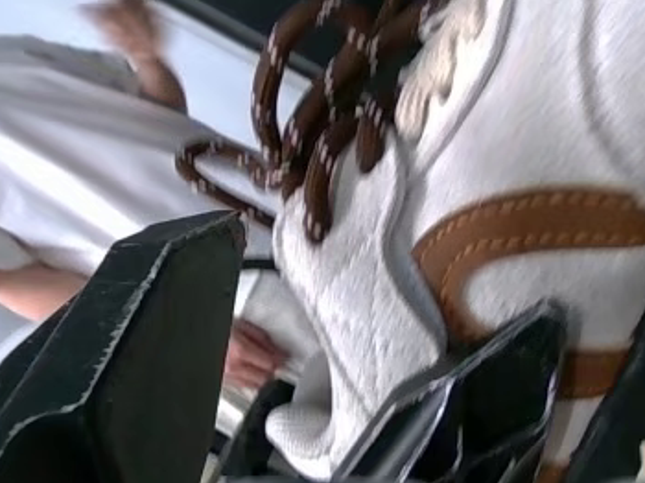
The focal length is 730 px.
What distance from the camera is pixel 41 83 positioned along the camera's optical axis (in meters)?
1.015

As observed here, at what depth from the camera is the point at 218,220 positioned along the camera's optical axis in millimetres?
97

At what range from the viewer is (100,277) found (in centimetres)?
7.5

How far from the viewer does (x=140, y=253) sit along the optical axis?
79 mm

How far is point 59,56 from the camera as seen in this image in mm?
1060

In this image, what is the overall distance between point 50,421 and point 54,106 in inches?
39.85

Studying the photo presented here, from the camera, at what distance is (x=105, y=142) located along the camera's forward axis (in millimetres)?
980

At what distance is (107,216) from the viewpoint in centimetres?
97.2

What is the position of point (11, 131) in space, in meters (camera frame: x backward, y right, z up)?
(-0.977, -0.391, 0.141)

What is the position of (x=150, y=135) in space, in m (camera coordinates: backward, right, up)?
(-0.998, -0.225, 0.141)

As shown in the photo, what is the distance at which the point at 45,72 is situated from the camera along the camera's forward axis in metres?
1.025

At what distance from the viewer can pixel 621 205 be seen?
0.106 m

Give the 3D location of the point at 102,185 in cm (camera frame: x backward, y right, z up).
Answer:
(-97.2, -27.8, 7.3)
